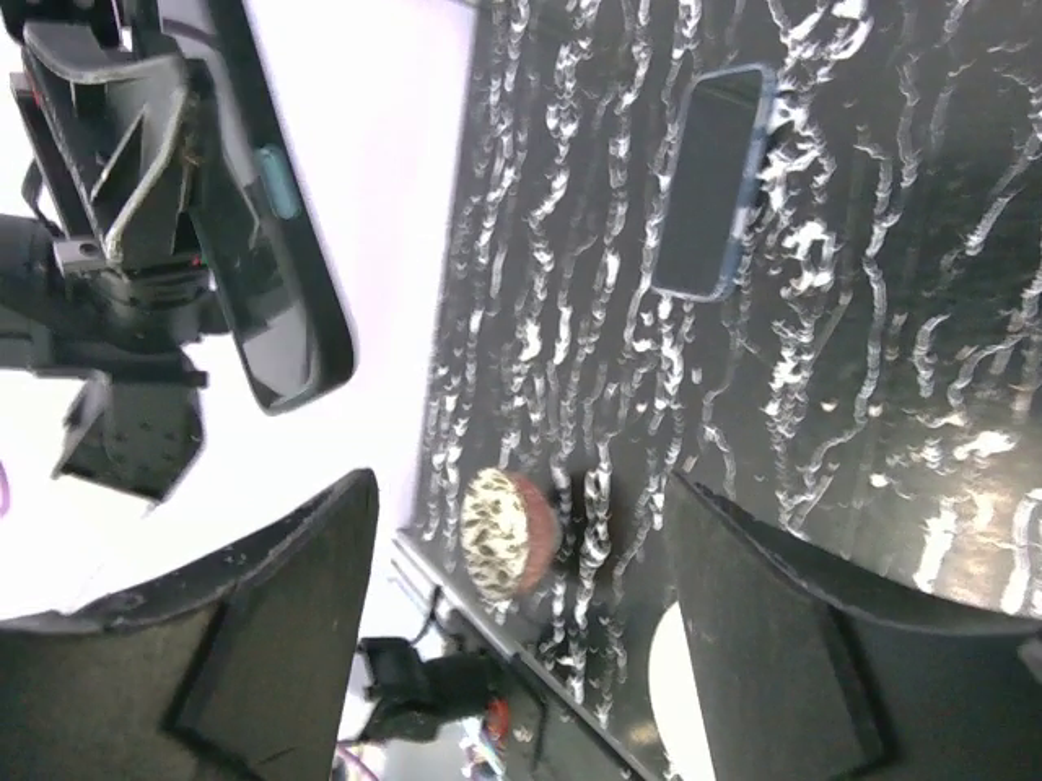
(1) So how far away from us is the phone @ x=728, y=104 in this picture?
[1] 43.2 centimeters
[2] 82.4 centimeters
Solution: 1
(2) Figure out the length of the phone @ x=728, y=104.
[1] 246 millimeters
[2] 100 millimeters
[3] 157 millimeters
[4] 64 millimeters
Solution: 3
